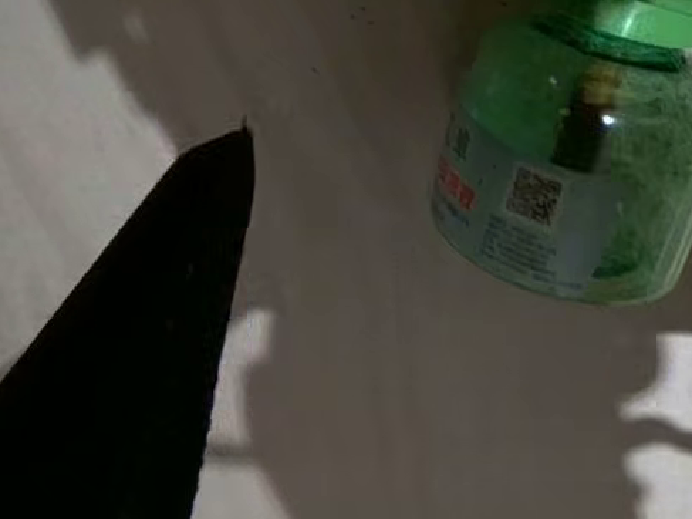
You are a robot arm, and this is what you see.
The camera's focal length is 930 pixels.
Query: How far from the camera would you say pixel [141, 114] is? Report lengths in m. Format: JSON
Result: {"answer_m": 0.190}
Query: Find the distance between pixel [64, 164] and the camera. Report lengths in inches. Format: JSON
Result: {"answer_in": 7.8}
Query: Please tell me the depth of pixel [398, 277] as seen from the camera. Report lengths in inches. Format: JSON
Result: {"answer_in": 7.7}
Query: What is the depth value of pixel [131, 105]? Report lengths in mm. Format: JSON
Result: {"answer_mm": 189}
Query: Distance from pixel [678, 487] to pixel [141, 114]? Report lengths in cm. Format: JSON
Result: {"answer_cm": 14.3}
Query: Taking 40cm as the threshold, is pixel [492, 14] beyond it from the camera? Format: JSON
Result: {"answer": false}
